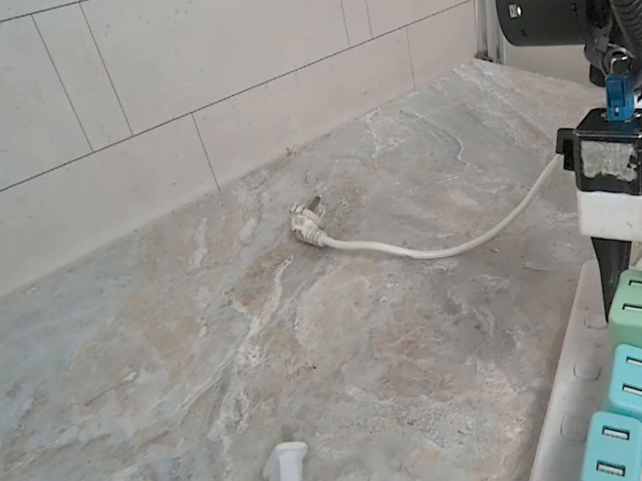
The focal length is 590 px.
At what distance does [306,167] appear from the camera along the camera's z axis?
660mm

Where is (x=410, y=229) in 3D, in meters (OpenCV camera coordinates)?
(0.081, -0.009, 0.533)

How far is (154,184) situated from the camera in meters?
0.669

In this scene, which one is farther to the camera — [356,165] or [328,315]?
[356,165]

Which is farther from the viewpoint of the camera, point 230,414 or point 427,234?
point 427,234

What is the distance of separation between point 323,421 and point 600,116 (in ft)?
0.827

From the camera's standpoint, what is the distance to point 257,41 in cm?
67.1

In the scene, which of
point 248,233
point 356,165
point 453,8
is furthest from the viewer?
point 453,8

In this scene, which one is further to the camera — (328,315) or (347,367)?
(328,315)

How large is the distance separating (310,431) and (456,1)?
0.617m

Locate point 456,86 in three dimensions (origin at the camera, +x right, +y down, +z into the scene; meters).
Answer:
(0.177, -0.190, 0.755)

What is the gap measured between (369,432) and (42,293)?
0.325 meters

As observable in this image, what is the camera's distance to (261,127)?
0.709 m

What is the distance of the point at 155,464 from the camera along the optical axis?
41.0 cm

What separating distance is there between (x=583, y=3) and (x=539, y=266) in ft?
0.786

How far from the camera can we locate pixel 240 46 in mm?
663

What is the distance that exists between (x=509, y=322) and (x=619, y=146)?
0.216m

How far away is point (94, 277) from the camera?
579mm

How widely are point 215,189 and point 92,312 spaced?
0.174 m

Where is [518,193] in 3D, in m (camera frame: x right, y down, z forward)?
(0.186, -0.040, 0.537)

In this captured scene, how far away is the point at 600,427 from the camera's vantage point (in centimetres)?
26.2

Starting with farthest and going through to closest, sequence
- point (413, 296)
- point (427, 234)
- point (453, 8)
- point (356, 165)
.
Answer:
1. point (453, 8)
2. point (356, 165)
3. point (427, 234)
4. point (413, 296)

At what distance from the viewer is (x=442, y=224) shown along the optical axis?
0.528 metres
